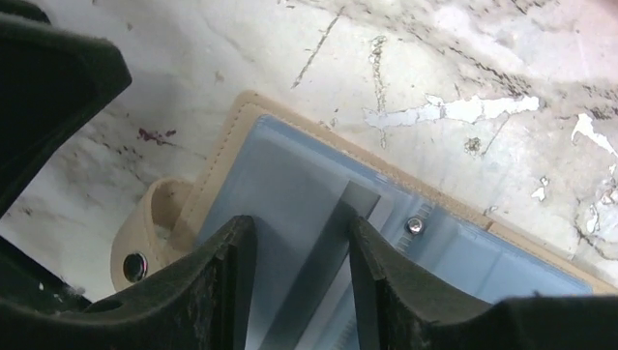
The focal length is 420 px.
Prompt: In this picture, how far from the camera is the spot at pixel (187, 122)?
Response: 15.5 centimeters

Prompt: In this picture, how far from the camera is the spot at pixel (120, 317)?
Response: 6.2 centimeters

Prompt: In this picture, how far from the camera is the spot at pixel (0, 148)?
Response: 9.3 centimeters

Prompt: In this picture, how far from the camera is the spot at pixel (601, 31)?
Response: 13.7 centimeters

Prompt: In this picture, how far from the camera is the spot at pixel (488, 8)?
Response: 13.8 centimeters

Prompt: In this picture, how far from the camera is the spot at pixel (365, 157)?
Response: 15.2 centimeters

